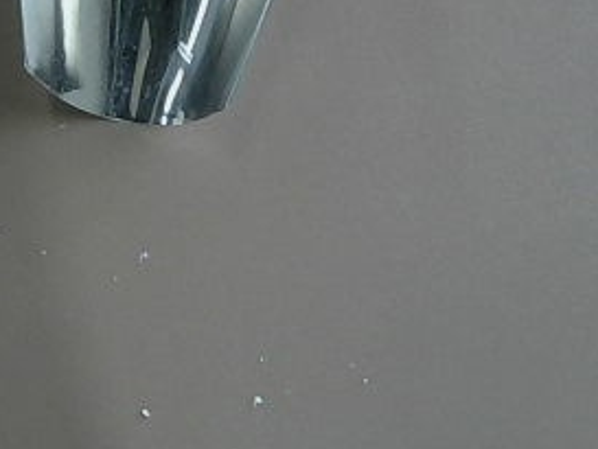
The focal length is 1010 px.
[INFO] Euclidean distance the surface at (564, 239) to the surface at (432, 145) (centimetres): 6
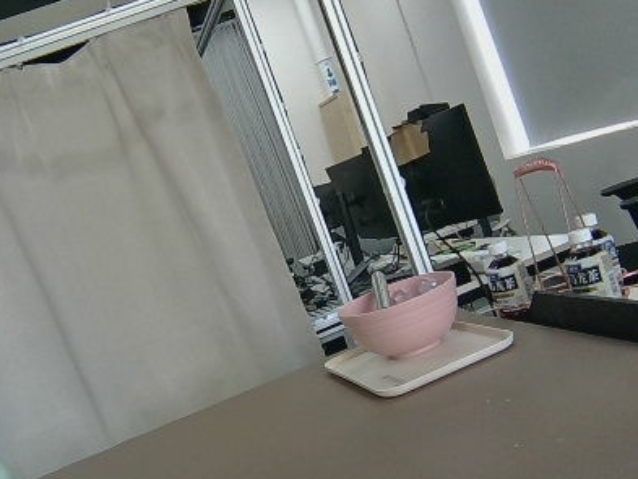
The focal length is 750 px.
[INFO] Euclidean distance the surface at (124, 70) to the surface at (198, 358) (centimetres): 76
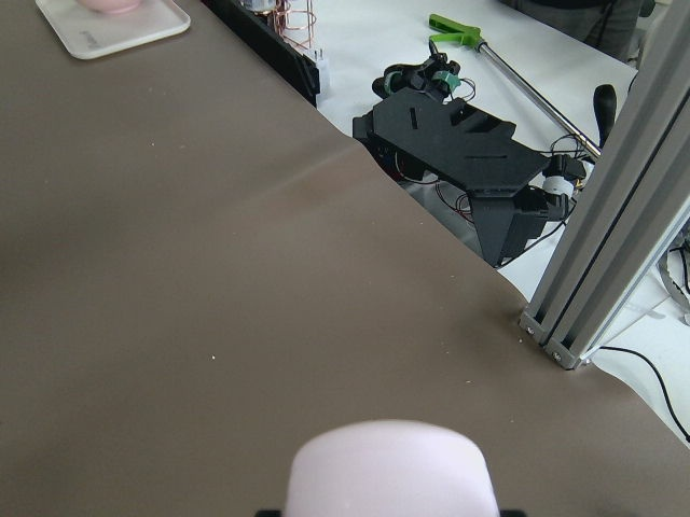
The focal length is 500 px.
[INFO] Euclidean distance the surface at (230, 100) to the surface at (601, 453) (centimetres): 66
